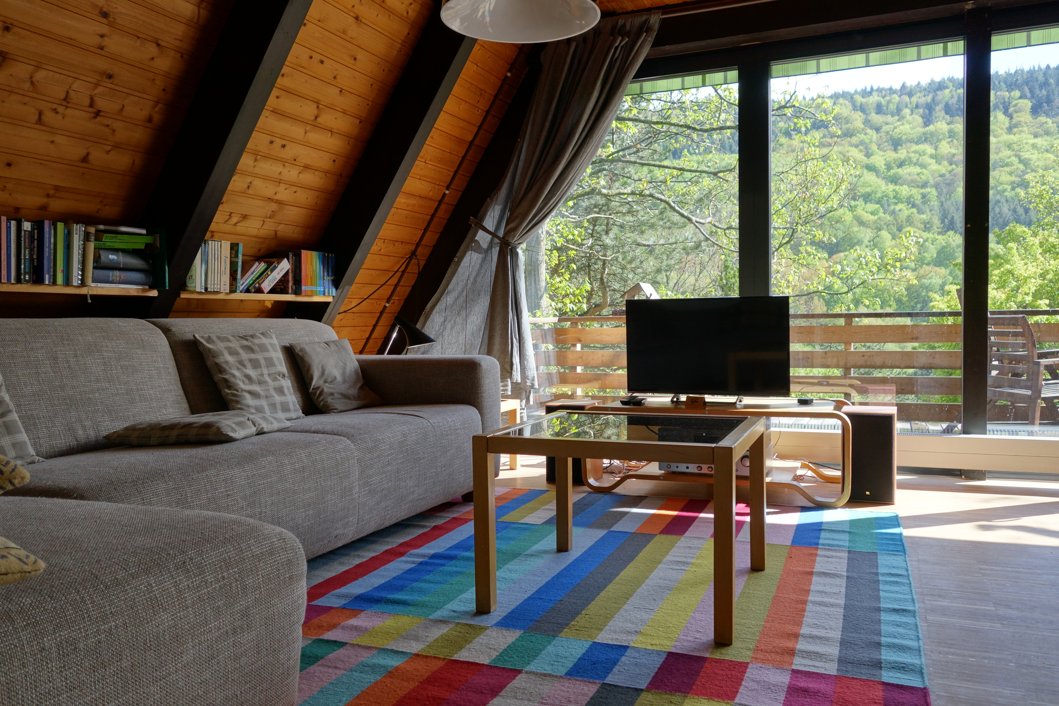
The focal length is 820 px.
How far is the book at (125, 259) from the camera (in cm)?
275.5
